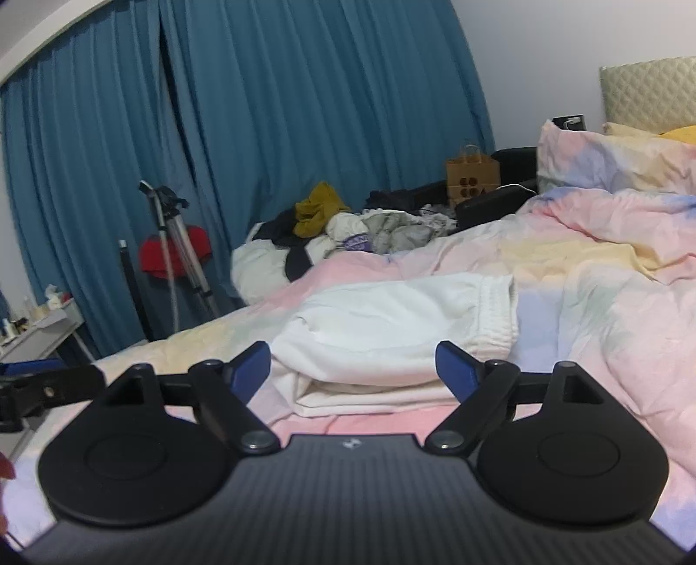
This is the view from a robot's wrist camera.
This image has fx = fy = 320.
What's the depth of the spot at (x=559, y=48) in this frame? approx. 101.1 centimetres
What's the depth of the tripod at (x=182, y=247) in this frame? approx. 142.7 centimetres
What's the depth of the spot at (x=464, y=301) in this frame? approx. 39.0 centimetres
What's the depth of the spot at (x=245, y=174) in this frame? approx. 160.1 centimetres
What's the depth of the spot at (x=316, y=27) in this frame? approx. 144.2 centimetres
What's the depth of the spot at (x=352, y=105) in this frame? approx. 162.6 centimetres
